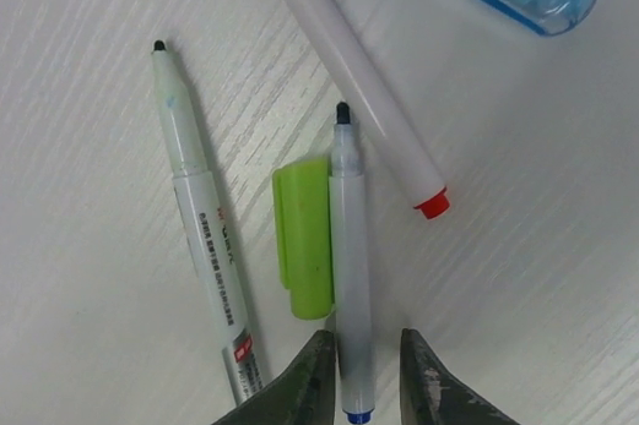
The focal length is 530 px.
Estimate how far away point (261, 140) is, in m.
0.13
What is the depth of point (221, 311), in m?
0.14
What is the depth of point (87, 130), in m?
0.13
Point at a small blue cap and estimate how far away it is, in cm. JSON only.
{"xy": [359, 418], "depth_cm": 15.5}
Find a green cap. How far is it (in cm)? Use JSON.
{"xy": [298, 181], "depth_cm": 12.7}
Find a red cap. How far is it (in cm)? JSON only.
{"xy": [432, 207], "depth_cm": 13.4}
